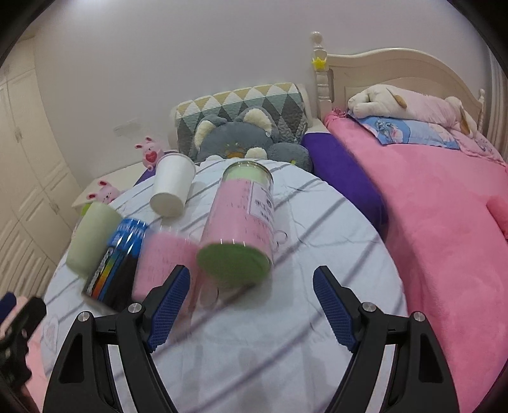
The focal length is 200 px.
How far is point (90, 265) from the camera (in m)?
0.182
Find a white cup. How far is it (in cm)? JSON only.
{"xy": [175, 172], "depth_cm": 27.3}
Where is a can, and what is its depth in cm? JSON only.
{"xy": [235, 254], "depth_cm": 14.7}
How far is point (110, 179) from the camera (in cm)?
119.3
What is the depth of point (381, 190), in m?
0.468
